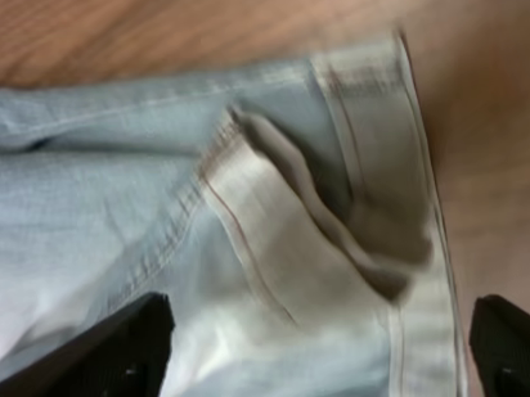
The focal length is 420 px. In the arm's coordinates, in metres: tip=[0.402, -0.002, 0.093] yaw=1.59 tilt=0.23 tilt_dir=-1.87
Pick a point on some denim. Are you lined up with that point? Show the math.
Denim: pixel (223, 189)
Where the gripper would land: (370, 164)
Offset right in the picture ≈ -0.070 m
Offset up in the picture ≈ -0.017 m
Picture right, in the arm's axes = (cos(yaw), sin(yaw)) = (cos(1.59), sin(1.59)) = (-0.019, 1.000)
Picture up, in the arm's axes = (-sin(yaw), cos(yaw)) = (-1.000, -0.019)
Move = offset right * picture right + offset up * picture up = -0.070 * (-0.019, 1.000) + (-0.017) * (-1.000, -0.019) = (0.018, -0.070) m
New position = tip + move = (0.402, -0.002) + (0.018, -0.070) = (0.420, -0.072) m
Distance to move = sqrt(0.018^2 + (-0.070)^2) = 0.072 m
Lined up (within 0.02 m)? 0.072 >= 0.02, so no
